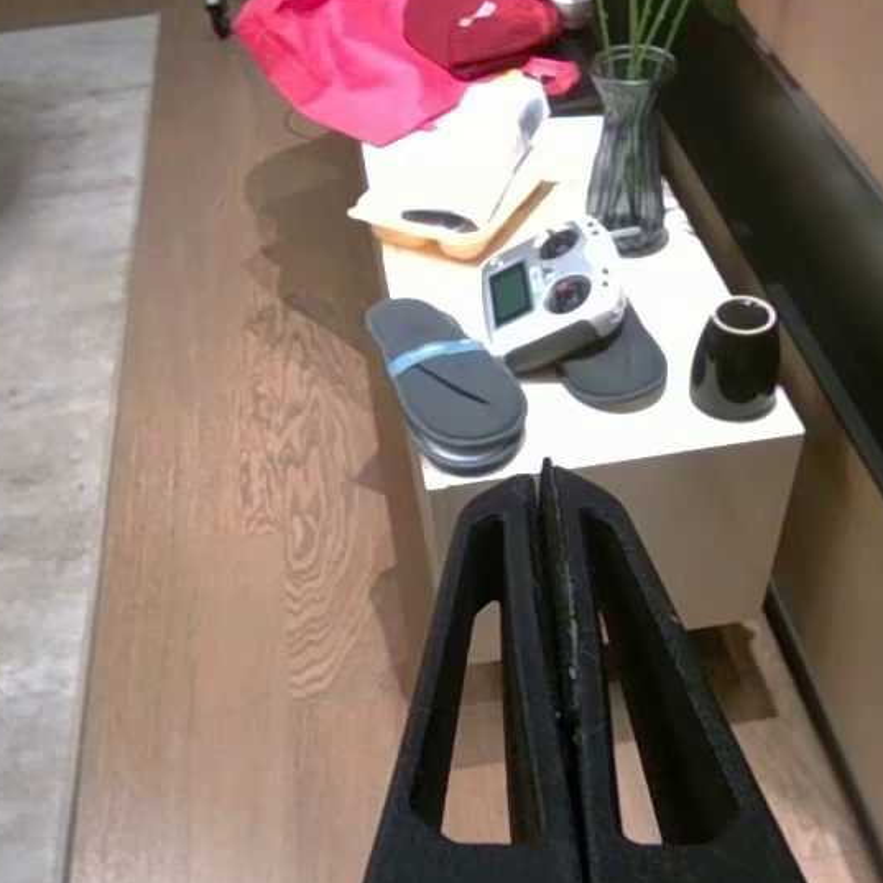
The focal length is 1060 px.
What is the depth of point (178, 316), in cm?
191.4
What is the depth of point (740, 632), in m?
1.377
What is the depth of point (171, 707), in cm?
134.8
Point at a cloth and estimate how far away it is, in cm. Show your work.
Position in the image: (484, 27)
Opposite edges: (403, 12), (546, 42)
Size in the image = sqrt((546 - 403)^2 + (42 - 12)^2) = 146 px
True size ≈ 22.5 cm
Distance = focal length * true size / size in the image = 1060 * 22.5 / 146 = 163.4 cm
